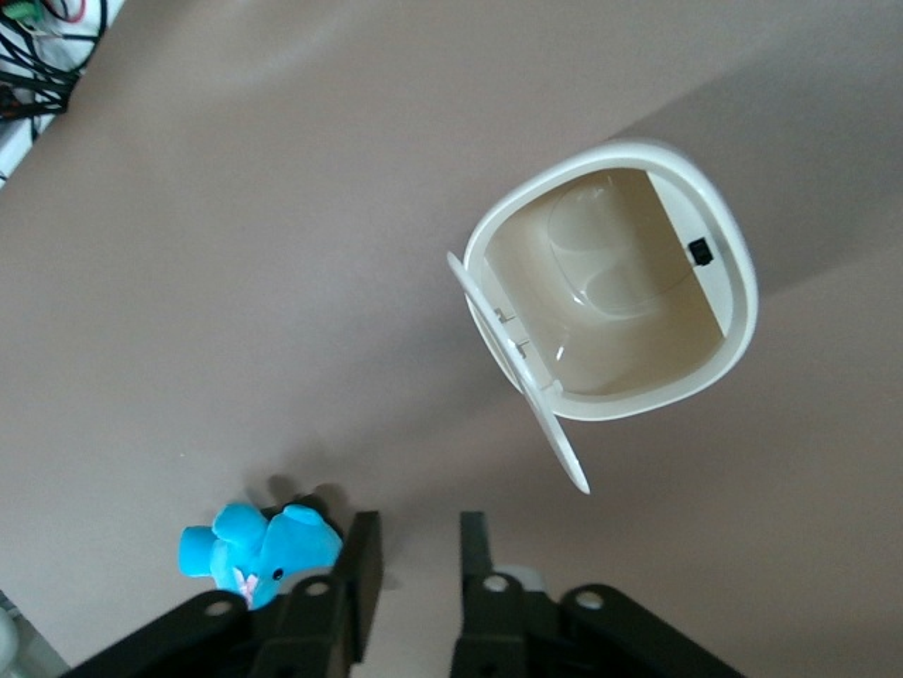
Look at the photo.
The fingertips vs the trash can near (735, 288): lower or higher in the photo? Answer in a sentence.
The fingertips are lower in the photo.

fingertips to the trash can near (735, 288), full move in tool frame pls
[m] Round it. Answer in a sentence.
The move is 0.13 meters to the right, 0.06 meters up and 0.09 meters forward.

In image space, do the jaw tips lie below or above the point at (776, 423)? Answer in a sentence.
In the image, the jaw tips are below the point at (776, 423).

